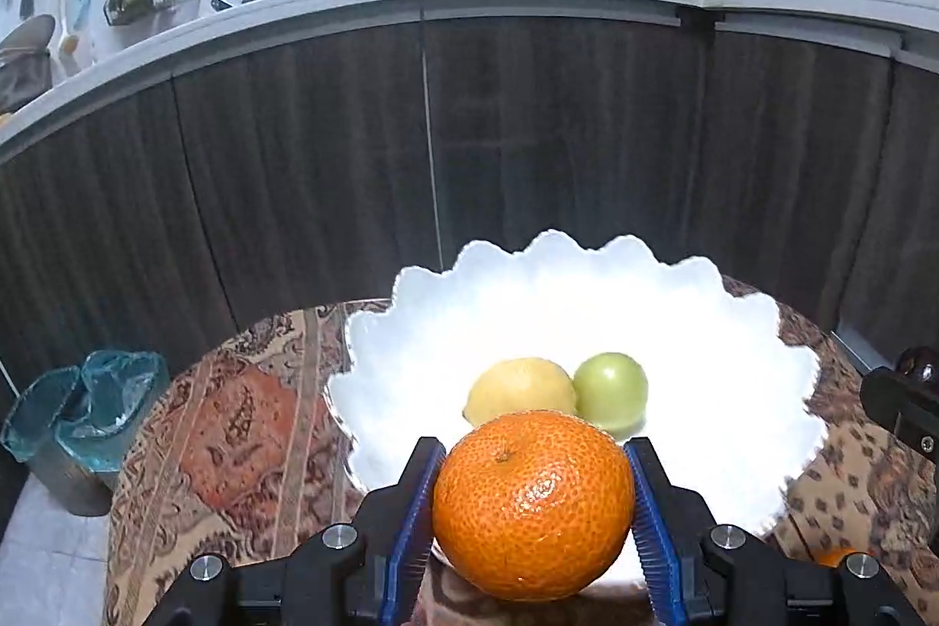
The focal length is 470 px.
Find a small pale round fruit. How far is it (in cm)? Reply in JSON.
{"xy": [612, 383], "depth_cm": 26.5}
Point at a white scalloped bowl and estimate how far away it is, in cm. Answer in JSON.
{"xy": [730, 428], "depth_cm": 27.2}
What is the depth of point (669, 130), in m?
0.707
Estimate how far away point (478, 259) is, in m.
0.355
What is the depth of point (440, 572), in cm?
21.3
